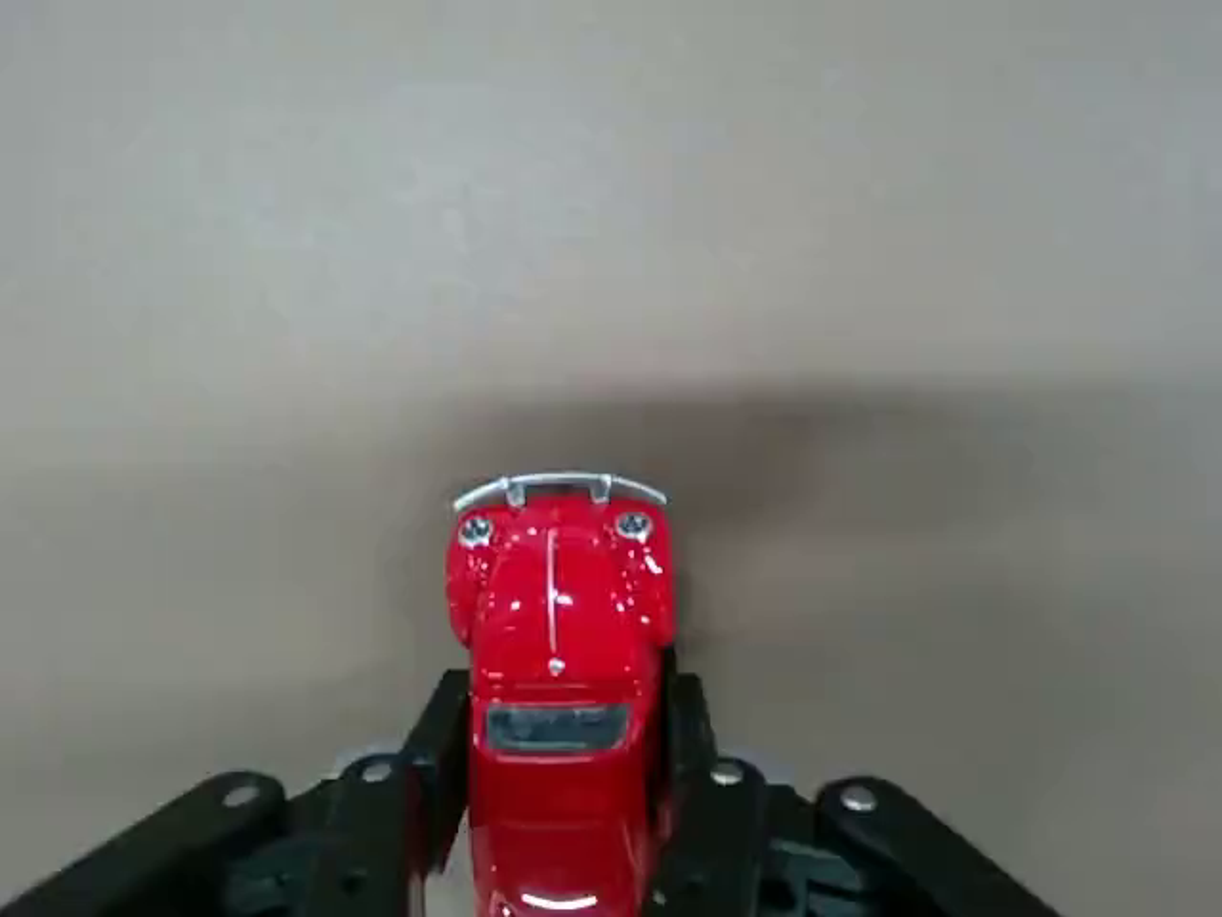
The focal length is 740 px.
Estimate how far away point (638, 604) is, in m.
0.13
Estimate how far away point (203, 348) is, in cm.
16.4
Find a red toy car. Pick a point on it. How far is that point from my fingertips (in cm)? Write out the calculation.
Where the fingertips would meet: pixel (575, 709), depth: about 15.6 cm
Red toy car: pixel (558, 564), depth: about 13.1 cm
Ahead = object depth - fingertip depth = 13.1 - 15.6 = -2.5 cm
Right of the fingertips: about -0.2 cm
Down from the fingertips: about -3.4 cm
Distance = sqrt(ahead^2 + right^2 + down^2) = sqrt((-2.5)^2 + (-0.2)^2 + (-3.4)^2) = 4.2 cm
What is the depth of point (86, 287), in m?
0.16
